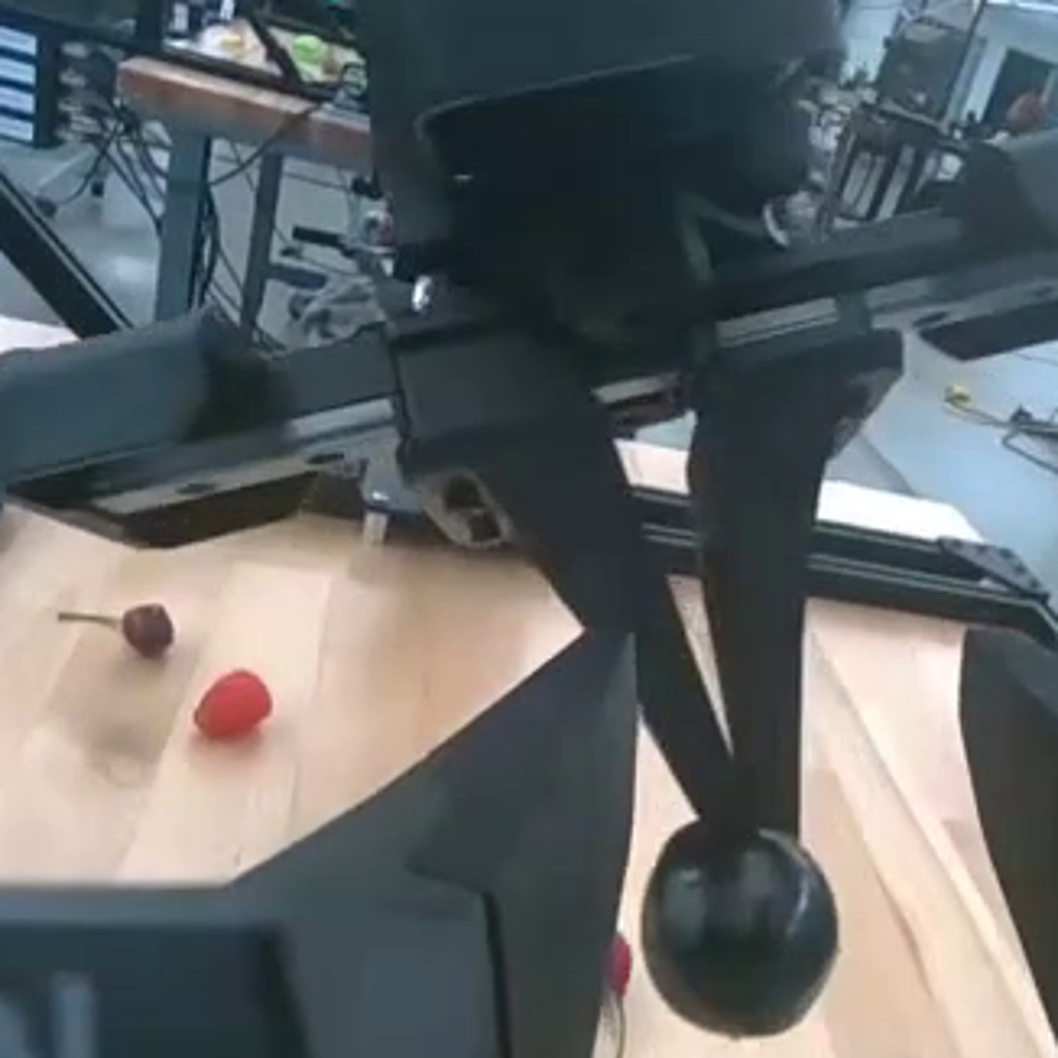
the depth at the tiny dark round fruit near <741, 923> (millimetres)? 126 millimetres
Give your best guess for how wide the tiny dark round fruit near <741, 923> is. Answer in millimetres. 24 millimetres
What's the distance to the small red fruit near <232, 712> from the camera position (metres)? 0.400 metres
